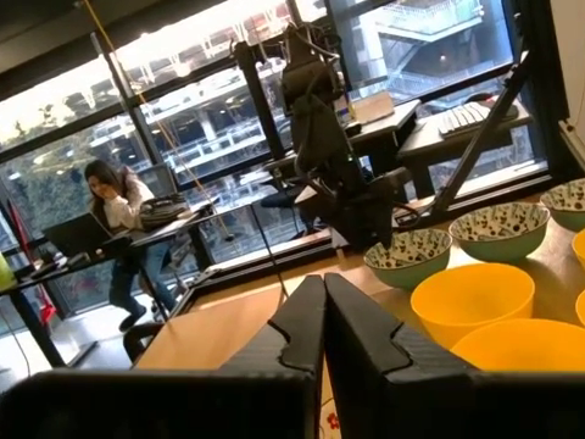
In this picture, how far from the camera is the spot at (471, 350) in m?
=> 0.331 m
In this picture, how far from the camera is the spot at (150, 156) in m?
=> 3.211 m
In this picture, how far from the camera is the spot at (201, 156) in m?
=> 3.239 m
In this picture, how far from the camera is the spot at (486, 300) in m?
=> 0.422 m
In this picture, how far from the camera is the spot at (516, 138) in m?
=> 1.067 m
